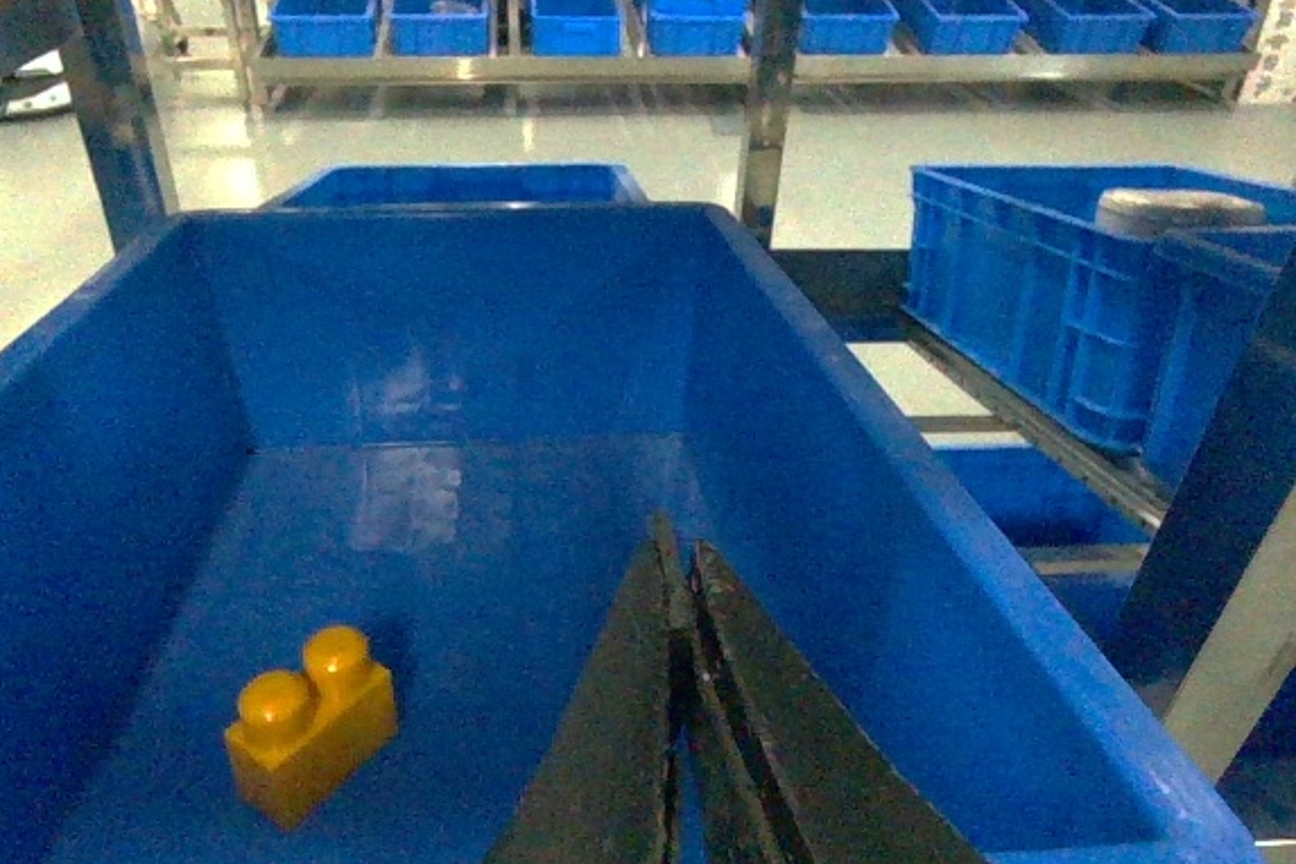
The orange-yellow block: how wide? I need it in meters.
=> 0.07 m.
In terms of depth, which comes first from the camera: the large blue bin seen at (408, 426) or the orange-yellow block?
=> The orange-yellow block.
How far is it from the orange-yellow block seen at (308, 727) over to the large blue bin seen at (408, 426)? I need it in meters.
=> 0.29 m.
